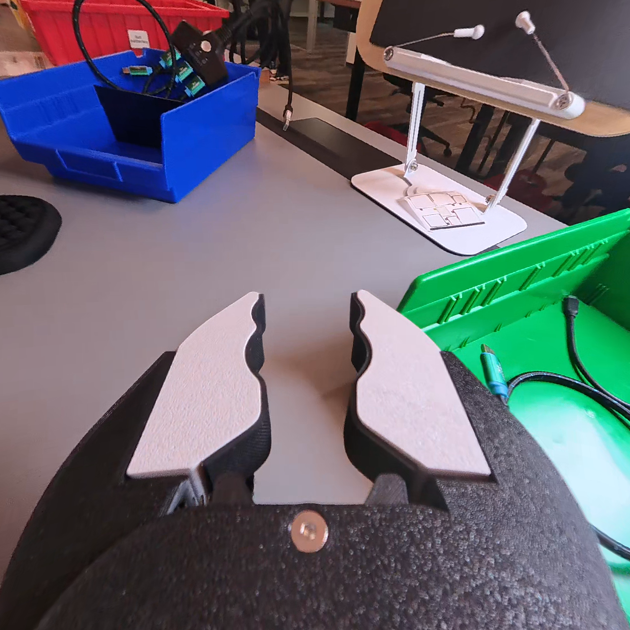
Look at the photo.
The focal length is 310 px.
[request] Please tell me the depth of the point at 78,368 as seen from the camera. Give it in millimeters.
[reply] About 231 mm
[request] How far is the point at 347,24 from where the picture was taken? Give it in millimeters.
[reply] About 1814 mm
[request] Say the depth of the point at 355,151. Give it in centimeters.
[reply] About 57.0 cm
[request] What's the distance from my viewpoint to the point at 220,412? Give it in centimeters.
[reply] About 7.3 cm
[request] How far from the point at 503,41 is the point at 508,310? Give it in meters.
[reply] About 0.259 m
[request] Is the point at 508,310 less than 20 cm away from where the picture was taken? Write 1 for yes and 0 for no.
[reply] 0
